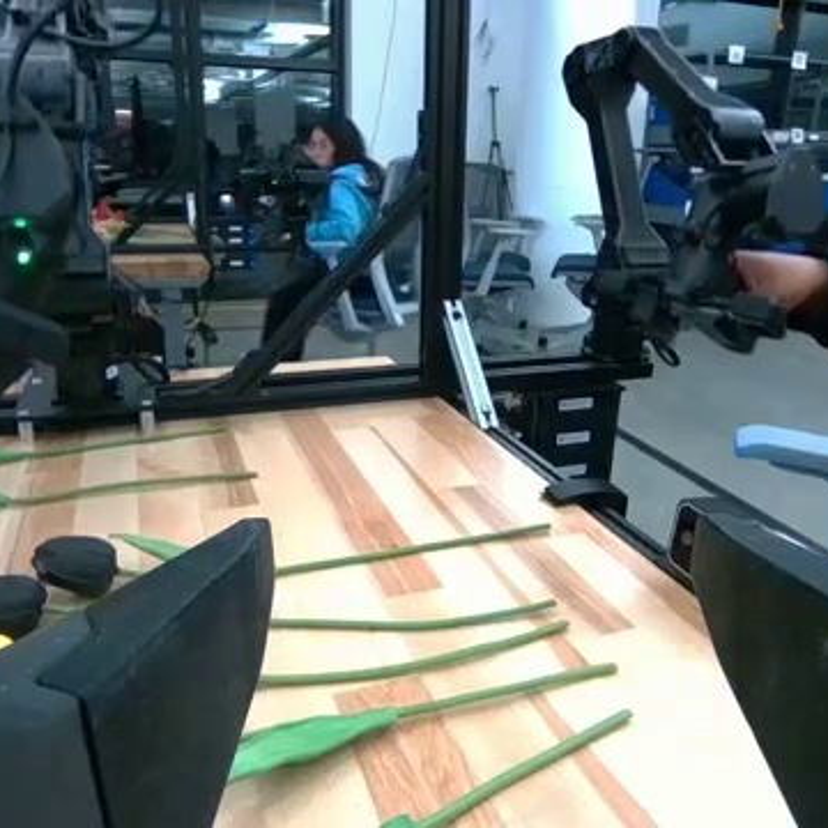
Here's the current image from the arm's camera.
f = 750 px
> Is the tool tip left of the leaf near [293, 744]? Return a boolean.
false
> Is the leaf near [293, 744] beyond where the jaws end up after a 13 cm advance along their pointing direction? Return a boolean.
true
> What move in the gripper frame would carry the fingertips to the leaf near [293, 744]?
7.2 cm to the left, 20.1 cm down, 17.5 cm forward
